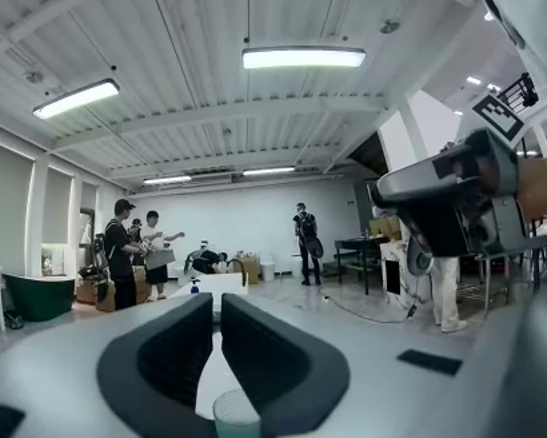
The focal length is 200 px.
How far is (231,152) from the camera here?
4.164 metres

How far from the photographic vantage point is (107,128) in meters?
2.056

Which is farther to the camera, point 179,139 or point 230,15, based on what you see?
point 179,139

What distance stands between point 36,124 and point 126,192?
2.982 metres

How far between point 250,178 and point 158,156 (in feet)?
7.410

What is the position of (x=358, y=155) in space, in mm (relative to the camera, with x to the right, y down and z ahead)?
(2057, -1447, 4706)

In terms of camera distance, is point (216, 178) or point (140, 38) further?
point (216, 178)

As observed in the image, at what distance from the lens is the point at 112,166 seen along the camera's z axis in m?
3.494

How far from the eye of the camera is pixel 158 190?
4.413 m

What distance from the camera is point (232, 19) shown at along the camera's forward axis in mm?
1257

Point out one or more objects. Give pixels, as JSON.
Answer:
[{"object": "green cup", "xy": [238, 429]}]

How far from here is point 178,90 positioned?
6.450 ft

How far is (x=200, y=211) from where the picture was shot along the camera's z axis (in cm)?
473.5

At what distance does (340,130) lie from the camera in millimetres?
3871

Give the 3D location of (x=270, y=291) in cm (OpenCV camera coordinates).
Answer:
(-2.9, 143.8, 396.9)

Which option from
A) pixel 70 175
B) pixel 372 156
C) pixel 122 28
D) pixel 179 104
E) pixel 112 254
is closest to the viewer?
pixel 122 28

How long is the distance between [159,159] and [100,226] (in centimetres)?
218.8

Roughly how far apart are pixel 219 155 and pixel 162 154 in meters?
1.257
